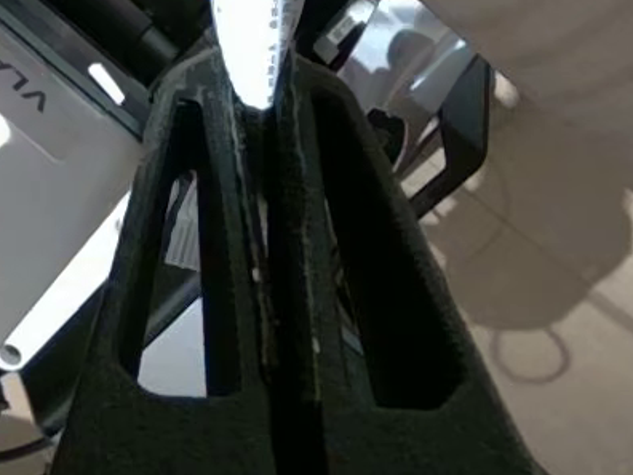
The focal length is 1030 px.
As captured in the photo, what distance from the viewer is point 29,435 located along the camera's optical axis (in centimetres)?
52.4

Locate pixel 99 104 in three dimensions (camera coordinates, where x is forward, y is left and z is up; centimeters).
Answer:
(43.1, 9.2, 5.7)

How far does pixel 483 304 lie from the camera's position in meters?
1.179

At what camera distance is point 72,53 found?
43.8 cm

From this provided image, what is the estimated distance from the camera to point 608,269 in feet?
3.676

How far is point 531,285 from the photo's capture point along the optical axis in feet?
3.769

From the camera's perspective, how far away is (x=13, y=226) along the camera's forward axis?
0.348m

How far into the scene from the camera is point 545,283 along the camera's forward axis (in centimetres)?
114.6

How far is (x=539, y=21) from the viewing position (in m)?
0.219

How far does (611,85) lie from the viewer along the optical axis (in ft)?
0.733
